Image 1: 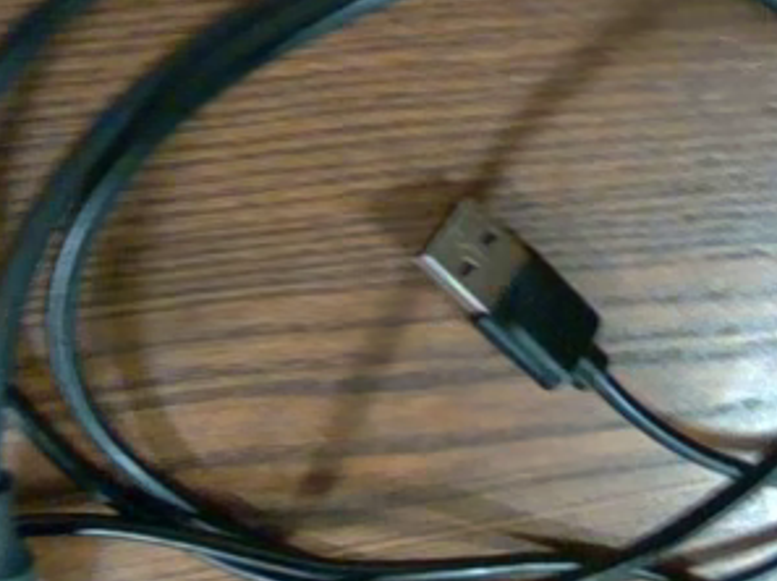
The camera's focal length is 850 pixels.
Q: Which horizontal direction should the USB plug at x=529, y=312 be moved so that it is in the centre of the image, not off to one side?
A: Left
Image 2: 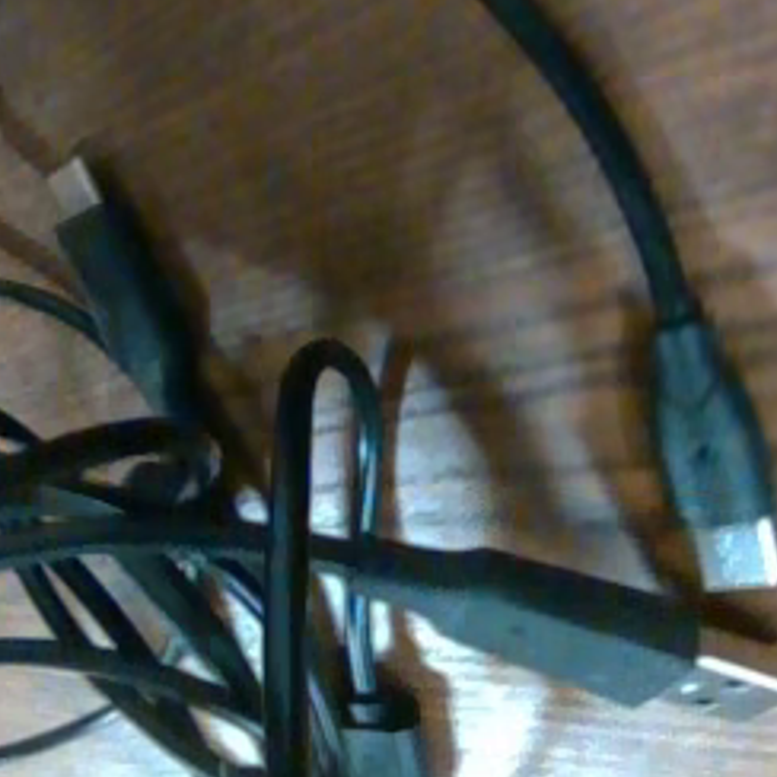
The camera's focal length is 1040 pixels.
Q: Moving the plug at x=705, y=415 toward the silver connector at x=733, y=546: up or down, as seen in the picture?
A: Down
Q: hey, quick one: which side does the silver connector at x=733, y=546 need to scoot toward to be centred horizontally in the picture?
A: Left
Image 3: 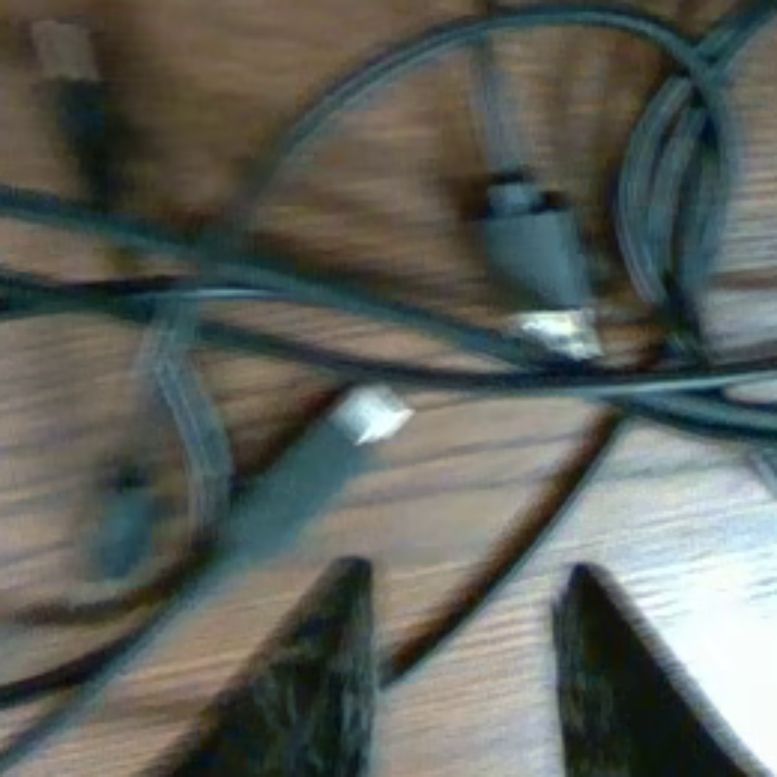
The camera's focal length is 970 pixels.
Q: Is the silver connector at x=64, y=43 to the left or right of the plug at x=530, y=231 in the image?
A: Left
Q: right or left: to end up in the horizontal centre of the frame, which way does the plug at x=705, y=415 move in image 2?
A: Left
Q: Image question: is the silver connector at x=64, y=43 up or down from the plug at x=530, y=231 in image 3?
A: Up
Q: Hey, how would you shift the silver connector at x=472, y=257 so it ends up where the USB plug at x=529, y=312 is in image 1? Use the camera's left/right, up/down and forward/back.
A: Right 0.009 m, down 0.008 m, back 0.003 m
